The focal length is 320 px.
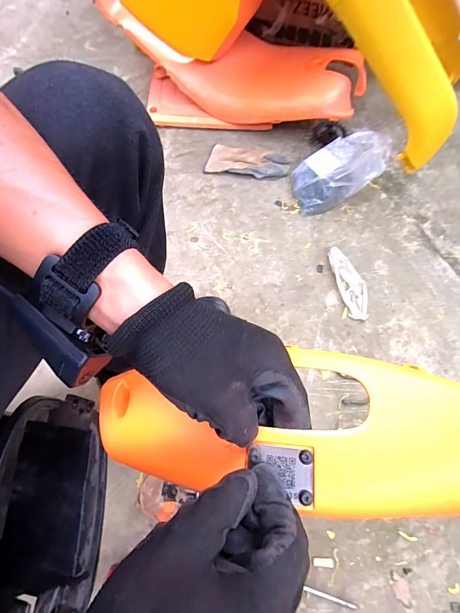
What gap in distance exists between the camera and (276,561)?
0.159 m

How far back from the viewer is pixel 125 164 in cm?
24.6

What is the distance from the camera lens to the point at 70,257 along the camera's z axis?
17.5cm

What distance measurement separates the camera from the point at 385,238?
0.733 metres

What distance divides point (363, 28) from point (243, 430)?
803mm

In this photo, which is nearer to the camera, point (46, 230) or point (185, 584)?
point (185, 584)

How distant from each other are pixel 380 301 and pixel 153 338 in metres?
0.612

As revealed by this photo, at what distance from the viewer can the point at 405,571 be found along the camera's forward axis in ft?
1.641

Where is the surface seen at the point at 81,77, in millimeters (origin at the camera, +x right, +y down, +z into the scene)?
(-103, -159, 225)

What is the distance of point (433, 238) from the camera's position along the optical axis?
0.720 meters

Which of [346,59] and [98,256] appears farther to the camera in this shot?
[346,59]

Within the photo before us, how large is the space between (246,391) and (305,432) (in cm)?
7.0

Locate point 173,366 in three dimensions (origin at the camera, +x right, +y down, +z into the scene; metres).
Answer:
(-0.030, 0.031, 0.171)

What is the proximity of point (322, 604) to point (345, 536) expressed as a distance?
0.096 meters

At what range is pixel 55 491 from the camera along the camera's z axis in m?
0.512

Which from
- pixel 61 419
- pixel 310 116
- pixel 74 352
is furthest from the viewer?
pixel 310 116

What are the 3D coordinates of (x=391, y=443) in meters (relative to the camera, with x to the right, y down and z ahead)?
(0.109, 0.092, 0.219)

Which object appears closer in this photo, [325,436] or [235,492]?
[235,492]

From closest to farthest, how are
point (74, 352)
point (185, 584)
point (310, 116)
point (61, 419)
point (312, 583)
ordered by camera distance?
point (185, 584), point (74, 352), point (61, 419), point (312, 583), point (310, 116)

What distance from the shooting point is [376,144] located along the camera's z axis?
71.4cm

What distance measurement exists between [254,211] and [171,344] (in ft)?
2.121

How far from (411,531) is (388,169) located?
0.749 meters

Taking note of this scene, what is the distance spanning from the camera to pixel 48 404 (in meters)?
0.422
